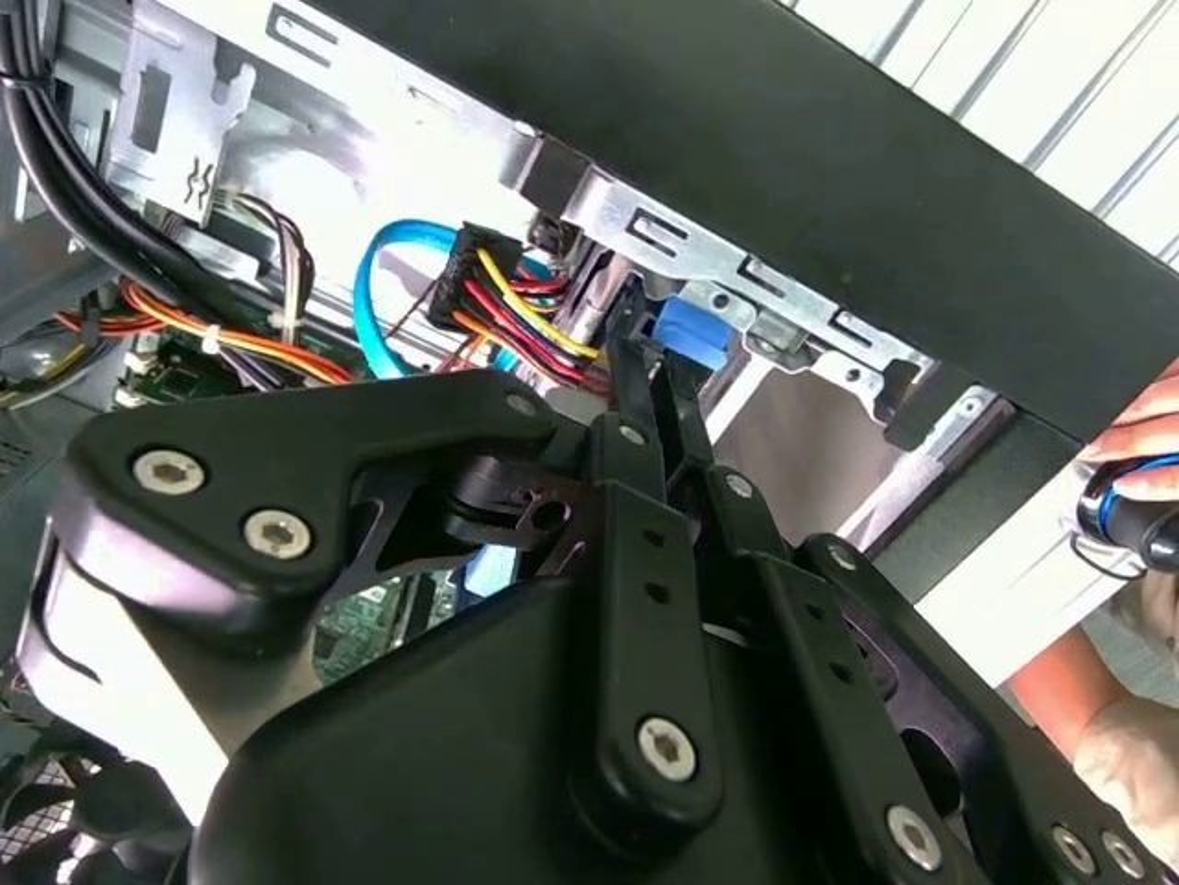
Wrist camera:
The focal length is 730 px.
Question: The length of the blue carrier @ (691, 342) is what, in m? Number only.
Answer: 0.017

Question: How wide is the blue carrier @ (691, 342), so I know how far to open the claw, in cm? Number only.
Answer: 1.1

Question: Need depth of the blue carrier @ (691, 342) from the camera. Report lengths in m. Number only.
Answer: 0.155

